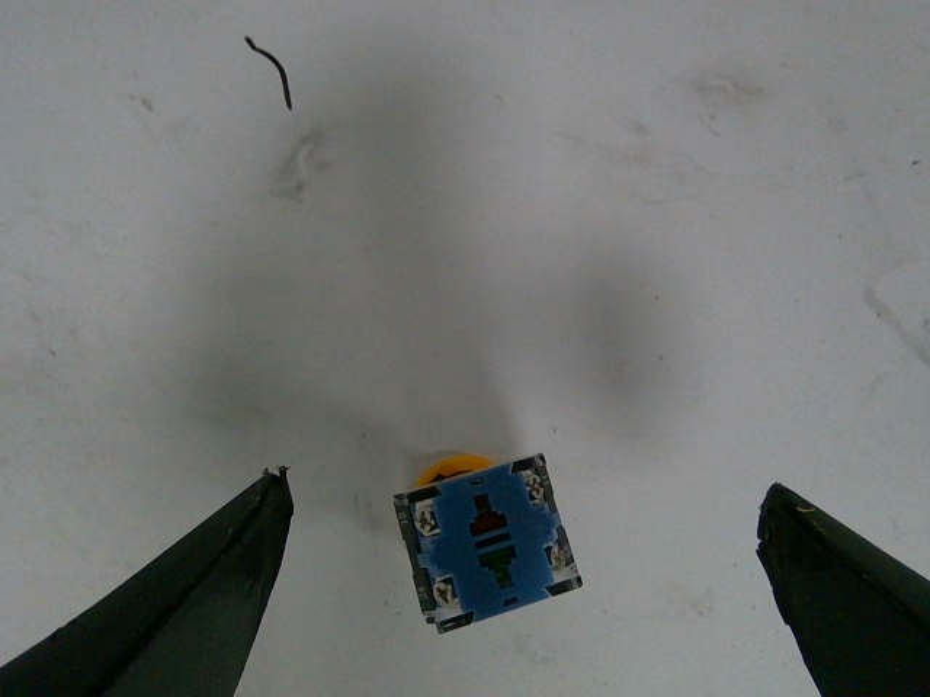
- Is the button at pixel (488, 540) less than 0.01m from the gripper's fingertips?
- No.
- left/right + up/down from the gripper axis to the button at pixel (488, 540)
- Left 0.004m, then down 0.025m.
